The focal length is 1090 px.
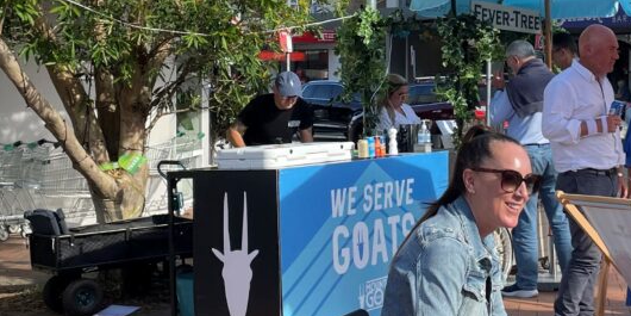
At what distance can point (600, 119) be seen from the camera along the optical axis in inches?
245

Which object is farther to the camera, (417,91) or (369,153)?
(417,91)

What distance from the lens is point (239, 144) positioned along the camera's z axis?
326 inches

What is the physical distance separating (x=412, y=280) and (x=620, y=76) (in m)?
32.9

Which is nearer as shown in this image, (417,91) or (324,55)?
(417,91)

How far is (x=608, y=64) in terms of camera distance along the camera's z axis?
643 centimetres

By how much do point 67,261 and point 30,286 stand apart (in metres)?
1.56

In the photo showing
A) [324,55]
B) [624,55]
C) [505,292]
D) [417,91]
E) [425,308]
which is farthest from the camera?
[324,55]

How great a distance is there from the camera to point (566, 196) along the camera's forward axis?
4.83 m

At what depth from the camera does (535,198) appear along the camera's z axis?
7.72 m

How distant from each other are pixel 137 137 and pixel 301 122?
133cm

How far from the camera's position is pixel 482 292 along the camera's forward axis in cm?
315

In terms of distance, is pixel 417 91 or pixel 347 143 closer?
pixel 347 143

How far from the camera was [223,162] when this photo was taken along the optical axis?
6.30 m

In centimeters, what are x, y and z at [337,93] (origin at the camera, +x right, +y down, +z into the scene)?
(49, -139, 2369)

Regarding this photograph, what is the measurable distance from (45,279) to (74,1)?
241 cm

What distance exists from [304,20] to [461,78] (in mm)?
1392

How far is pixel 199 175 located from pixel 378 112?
2.30 m

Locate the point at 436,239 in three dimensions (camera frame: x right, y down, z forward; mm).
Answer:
(333, 223, 3004)

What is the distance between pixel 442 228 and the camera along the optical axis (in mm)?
3032

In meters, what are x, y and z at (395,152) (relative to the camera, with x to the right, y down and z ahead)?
(0.53, -0.04, 7.22)

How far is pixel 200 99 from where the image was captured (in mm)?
11821

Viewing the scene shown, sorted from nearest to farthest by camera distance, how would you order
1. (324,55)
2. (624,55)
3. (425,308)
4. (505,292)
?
1. (425,308)
2. (505,292)
3. (624,55)
4. (324,55)
